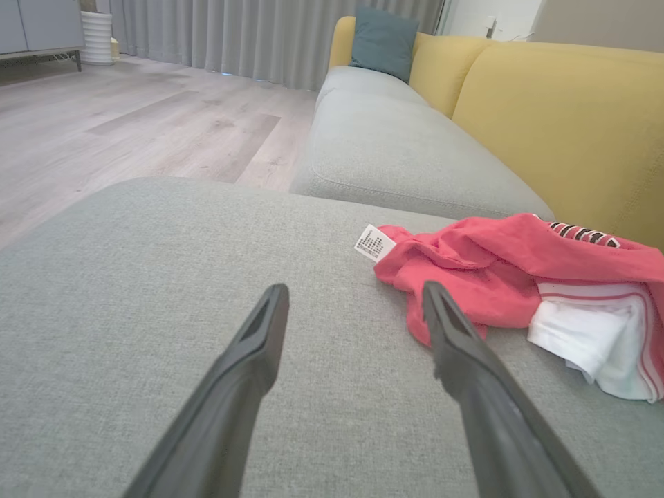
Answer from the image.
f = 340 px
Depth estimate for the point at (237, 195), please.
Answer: Looks like 17.3 in.
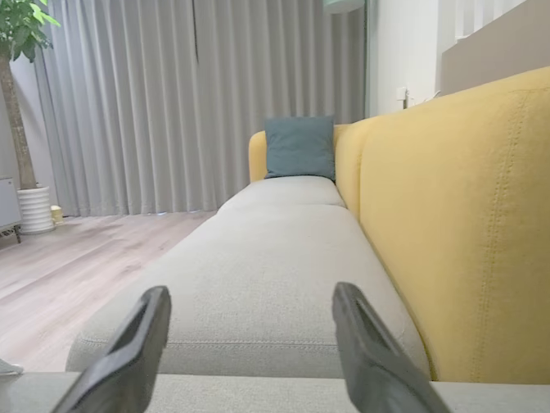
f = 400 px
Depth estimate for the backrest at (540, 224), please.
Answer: Looks like 17.7 in.
